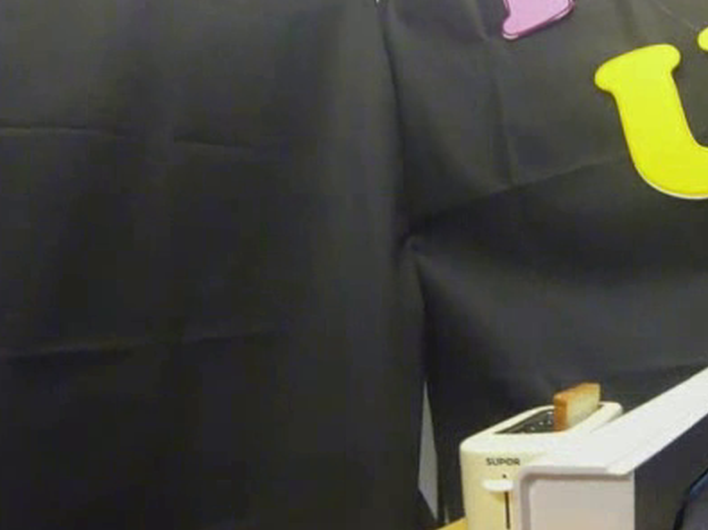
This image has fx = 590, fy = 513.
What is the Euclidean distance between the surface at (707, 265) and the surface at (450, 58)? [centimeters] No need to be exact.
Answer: 72 centimeters
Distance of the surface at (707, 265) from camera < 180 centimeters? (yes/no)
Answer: yes
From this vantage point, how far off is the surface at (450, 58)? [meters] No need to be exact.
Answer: 1.17 meters
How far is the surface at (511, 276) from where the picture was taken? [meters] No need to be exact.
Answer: 1.03 meters
